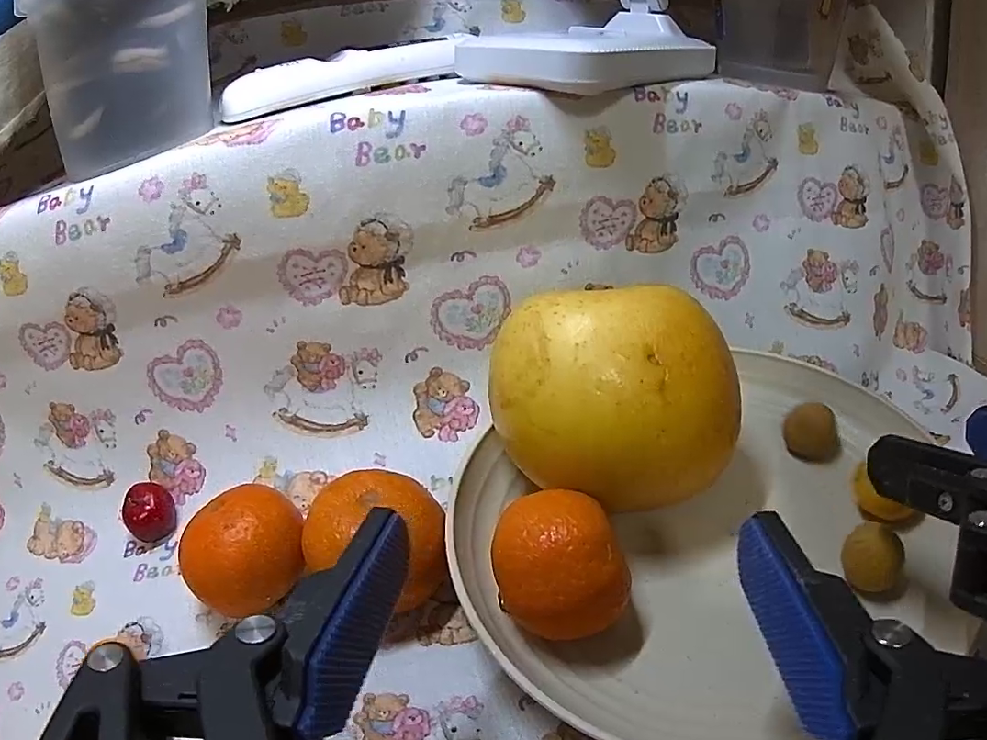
- Wider than 50 millimetres? I mean the mandarin.
- nope
- When you look at this photo, can you tell me which of the two, the printed cloth or the big yellow pomelo, is positioned farther away from the camera that took it? Tell me briefly.
- The printed cloth is more distant.
- Looking at this photo, is the small red fruit or the cream plate farther from where the picture was taken? Tell me briefly.
- I think the small red fruit.
- Distance of the mandarin from the lens (mm)? Tell me briefly.
- I'd say 146 millimetres.
